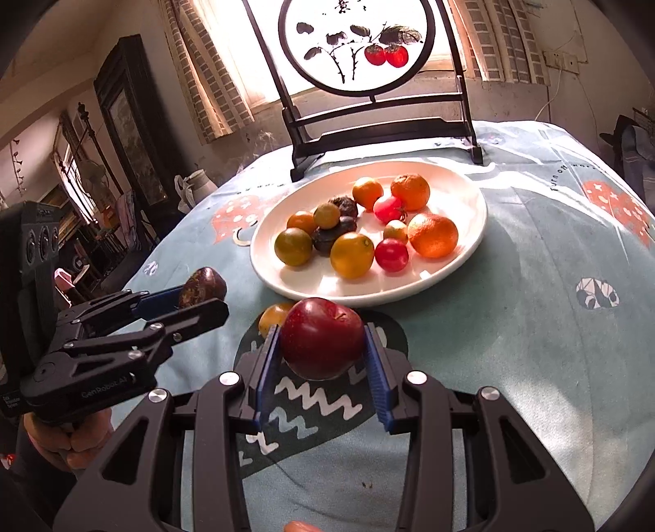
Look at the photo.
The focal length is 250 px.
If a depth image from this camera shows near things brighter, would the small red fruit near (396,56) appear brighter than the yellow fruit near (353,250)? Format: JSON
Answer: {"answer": "no"}
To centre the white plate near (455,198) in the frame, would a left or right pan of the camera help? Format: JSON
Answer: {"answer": "right"}
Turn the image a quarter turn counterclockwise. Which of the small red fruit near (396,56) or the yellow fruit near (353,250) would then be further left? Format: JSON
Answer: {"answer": "the small red fruit"}
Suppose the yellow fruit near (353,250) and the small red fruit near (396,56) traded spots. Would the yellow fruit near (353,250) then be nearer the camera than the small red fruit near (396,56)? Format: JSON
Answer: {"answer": "no"}
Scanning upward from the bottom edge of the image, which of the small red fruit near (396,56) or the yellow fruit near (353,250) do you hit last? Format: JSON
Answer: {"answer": "the small red fruit"}
